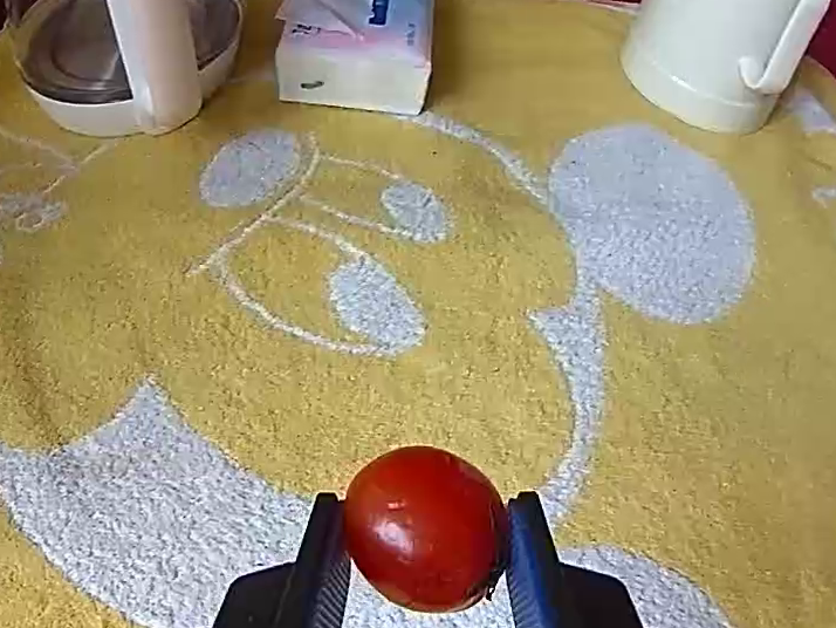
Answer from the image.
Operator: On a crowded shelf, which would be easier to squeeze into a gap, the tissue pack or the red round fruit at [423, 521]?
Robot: the red round fruit
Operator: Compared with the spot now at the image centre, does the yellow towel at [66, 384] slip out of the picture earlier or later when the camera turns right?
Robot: earlier
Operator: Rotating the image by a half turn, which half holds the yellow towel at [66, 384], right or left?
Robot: right
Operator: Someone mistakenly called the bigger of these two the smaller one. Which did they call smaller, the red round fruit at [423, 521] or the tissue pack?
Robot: the tissue pack
